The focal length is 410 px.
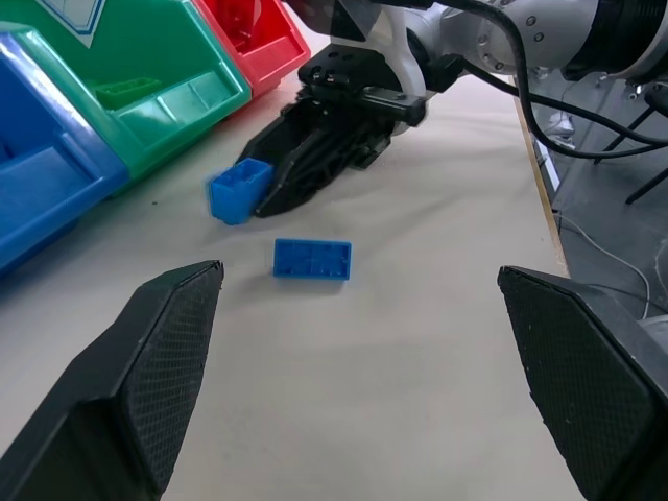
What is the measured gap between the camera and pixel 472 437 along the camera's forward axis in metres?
0.128

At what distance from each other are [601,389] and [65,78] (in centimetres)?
21.5

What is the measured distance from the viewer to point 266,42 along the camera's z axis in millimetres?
350

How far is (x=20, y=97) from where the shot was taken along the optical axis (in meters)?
0.164

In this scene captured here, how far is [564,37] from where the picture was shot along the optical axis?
0.236 metres

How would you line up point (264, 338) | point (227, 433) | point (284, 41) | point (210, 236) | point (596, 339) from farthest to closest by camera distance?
1. point (284, 41)
2. point (210, 236)
3. point (264, 338)
4. point (227, 433)
5. point (596, 339)

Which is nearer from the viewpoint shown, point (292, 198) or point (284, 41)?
point (292, 198)

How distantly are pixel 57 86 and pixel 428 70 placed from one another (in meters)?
0.195

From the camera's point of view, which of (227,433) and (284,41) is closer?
(227,433)

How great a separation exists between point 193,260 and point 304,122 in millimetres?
107

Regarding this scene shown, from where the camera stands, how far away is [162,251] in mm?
192

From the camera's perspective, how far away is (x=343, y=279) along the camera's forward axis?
0.579 feet

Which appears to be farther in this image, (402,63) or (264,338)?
(402,63)

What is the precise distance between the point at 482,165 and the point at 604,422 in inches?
9.34

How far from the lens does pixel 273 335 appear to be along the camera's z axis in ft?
0.516

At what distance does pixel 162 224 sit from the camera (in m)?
0.206

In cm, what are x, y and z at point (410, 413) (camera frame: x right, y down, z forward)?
(2.5, 5.3, 13.4)

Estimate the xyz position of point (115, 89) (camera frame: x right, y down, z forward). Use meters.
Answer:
(-0.138, -0.104, 0.258)

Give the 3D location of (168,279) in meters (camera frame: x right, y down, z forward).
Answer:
(-0.033, 0.005, 0.082)

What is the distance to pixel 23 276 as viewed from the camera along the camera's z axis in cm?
17.2

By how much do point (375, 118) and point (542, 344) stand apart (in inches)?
6.91

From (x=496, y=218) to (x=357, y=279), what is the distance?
0.097 metres

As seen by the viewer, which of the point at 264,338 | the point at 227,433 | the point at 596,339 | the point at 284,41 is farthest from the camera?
the point at 284,41
